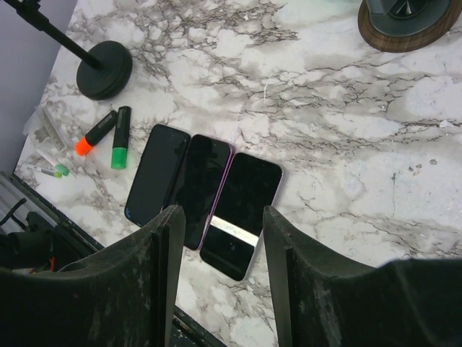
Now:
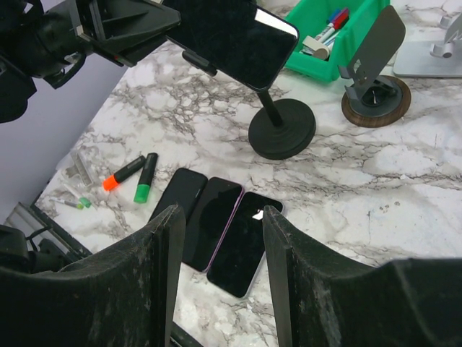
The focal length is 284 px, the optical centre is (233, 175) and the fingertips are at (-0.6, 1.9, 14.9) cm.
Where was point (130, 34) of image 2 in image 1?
out of view
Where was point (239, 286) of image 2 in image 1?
[237, 267]
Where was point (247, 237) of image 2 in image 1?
[242, 210]
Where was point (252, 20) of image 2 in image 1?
out of view
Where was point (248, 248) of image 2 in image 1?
[244, 223]
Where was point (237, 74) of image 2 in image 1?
out of view
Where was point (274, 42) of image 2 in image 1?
out of view
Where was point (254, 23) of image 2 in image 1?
out of view
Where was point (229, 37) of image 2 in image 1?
out of view
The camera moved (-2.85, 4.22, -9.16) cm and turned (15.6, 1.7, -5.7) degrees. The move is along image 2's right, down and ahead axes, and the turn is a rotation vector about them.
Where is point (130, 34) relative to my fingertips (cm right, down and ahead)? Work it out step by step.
Same point in image 1: out of view, so can't triangulate
Estimated depth: about 28.5 cm
Right of the camera: about -10.5 cm
Down from the camera: about -14.3 cm
Offset = (right, down, depth) - fingertips = (-10.5, -14.3, 28.5) - (-0.6, 1.9, 14.9) = (-9.9, -16.2, 13.6) cm
Would closing now pinch that exact spot? no
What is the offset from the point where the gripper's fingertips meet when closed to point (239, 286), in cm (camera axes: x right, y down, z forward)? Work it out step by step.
Same point in image 1: (237, 267)
Lens distortion: small
Corrected for the turn = (237, 267) rotated by (-15.6, -1.7, 5.7) degrees = (214, 363)
Shift in y = 363 - 286 = 77 px
Pixels from centre = 363 - 175 = 188 px
Depth = (focal length * move down - pixels from centre * move ahead) / shift = (284 * 4.22 - 188 * (-9.16)) / 77 = (1198.48 - (-1722.08)) / 77 = 2920.56 / 77 = 37.9 cm
Right of the camera = (x - centre x) * depth / focal length = (239 - 233) * 37.9 / 284 = 0.8 cm
Down from the camera = (y - centre y) * depth / focal length = (286 - 175) * 37.9 / 284 = 14.8 cm
Offset = (right, down, depth) - fingertips = (0.8, 14.8, 37.9) - (-0.6, 1.9, 14.9) = (1.4, 12.9, 23.0) cm
Would closing now pinch that exact spot? no
